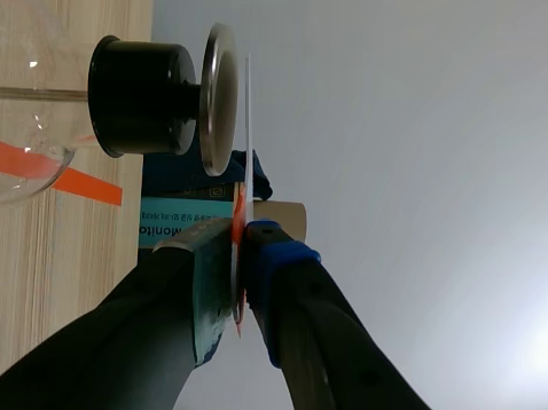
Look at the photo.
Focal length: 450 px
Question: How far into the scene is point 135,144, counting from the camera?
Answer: Approximately 14.7 centimetres.

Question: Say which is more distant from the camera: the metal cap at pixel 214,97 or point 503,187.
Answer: The farther one is point 503,187.

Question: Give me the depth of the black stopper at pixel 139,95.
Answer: Approximately 13.8 centimetres.

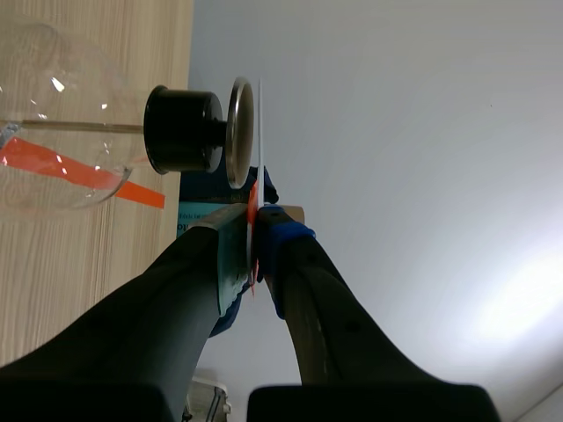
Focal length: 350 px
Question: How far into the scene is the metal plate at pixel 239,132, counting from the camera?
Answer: Approximately 14.5 centimetres.

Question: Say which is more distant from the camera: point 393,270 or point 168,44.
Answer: The farther one is point 393,270.

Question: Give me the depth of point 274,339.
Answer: Approximately 169.9 centimetres.

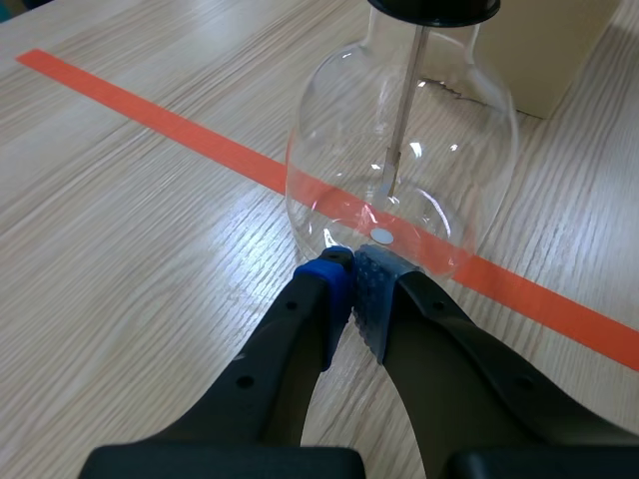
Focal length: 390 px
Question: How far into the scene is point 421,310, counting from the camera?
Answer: Approximately 10.1 centimetres.

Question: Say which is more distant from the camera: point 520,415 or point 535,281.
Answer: The farther one is point 535,281.

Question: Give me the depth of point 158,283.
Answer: Approximately 18.9 centimetres.

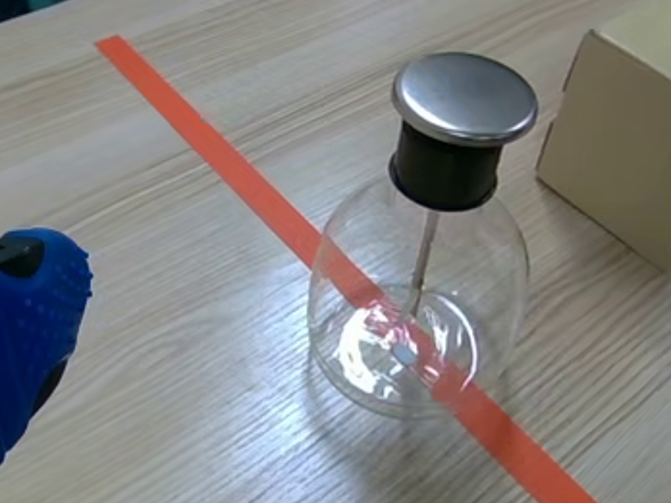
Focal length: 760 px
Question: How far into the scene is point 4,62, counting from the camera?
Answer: Approximately 50.2 centimetres.

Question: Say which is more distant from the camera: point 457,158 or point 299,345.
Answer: The farther one is point 299,345.

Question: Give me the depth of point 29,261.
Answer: Approximately 9.5 centimetres.

